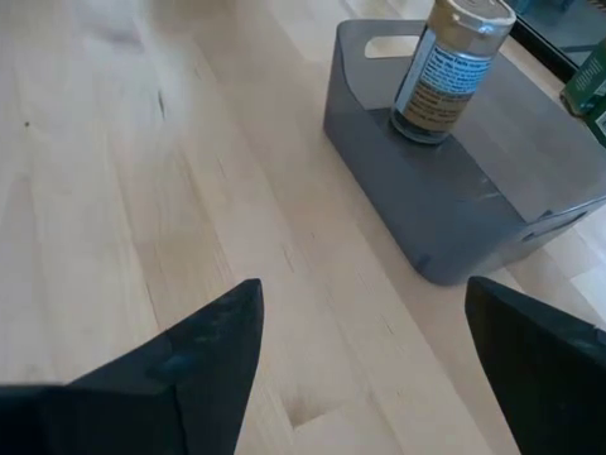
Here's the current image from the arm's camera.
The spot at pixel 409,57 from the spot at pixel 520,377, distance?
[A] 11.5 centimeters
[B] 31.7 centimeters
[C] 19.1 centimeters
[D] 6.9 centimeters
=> B
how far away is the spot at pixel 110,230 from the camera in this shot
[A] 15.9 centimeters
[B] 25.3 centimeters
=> B
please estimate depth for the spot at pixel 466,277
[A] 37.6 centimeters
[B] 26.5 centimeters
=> B
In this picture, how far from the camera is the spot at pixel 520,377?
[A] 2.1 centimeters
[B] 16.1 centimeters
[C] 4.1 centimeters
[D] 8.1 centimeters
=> D
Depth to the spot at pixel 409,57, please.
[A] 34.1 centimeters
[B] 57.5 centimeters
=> A
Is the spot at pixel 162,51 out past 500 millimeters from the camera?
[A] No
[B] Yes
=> A
